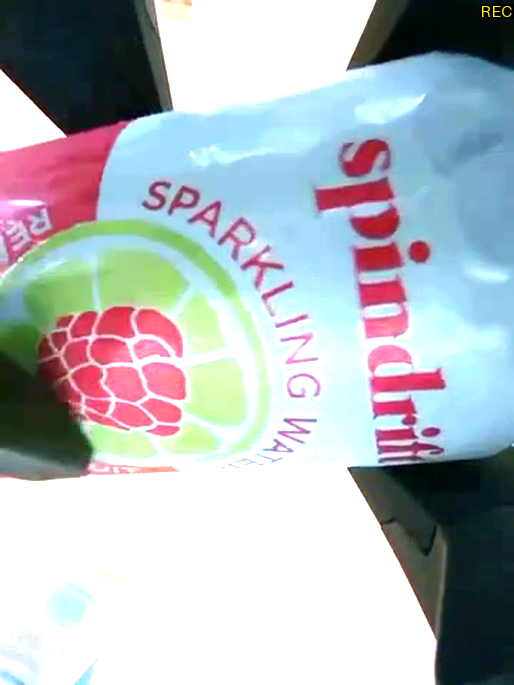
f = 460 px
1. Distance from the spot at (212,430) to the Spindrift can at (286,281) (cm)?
2.6 centimetres
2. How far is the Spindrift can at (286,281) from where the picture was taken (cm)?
5.9 centimetres
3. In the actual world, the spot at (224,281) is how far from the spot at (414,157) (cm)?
2.9 centimetres
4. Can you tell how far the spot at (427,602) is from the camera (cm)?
6.2 centimetres
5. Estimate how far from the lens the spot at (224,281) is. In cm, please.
6.0 centimetres
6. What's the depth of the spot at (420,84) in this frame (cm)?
5.9 centimetres
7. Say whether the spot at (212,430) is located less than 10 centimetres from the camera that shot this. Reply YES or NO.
YES
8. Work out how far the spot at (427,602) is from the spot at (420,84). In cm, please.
6.9 centimetres
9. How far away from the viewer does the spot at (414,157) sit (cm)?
5.7 centimetres
